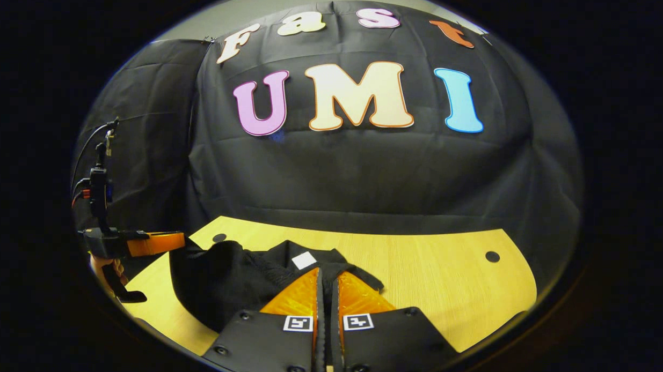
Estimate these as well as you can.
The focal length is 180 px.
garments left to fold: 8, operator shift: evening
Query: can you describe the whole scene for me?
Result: a wide fisheye view shows a light wooden table with a dark piece of clothing on it, and a gripper with orange fingers and black-and-white markers in front. another device with an orange part is off to the left. behind the table hangs a black cloth with colorful letters spelling 'fast umi'.
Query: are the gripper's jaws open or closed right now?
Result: closed, or very nearly
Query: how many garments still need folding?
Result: 8 garments
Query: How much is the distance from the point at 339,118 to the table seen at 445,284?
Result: about 61.1cm
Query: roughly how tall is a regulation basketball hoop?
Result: 10 feet, about 3.05 m
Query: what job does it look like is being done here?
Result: it looks like a piece of black clothing is being handled, maybe folded, on the table.
